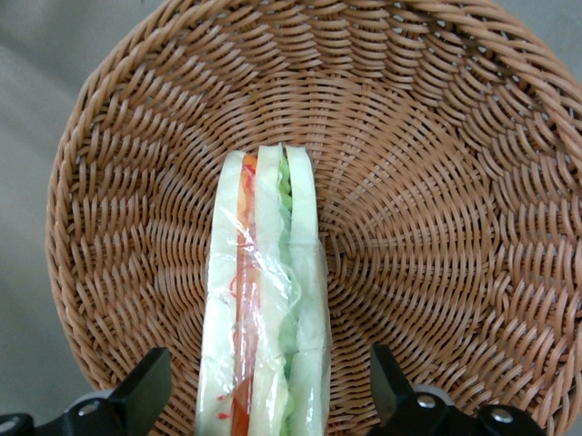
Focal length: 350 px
Distance (pixel (68,363), the sandwich at (263,309)) = 23 cm
depth to the sandwich at (263,309) = 14 cm
extra depth of pixel (326,218) over pixel (223,396) = 9 cm
viewer distance to pixel (68,363) = 28 cm
